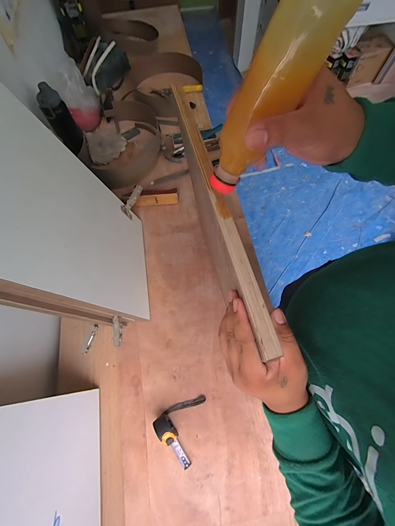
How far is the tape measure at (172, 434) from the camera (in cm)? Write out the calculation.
Opposite edges: (201, 394), (184, 469)
Physical size ≈ 18.4 cm
Apparent size = √((201 - 184)² + (469 - 394)²) = 77 px
Focal length ≈ 240 px
Distance = focal length · physical size / apparent size = 240 · 18.4 / 77 = 57.4 cm
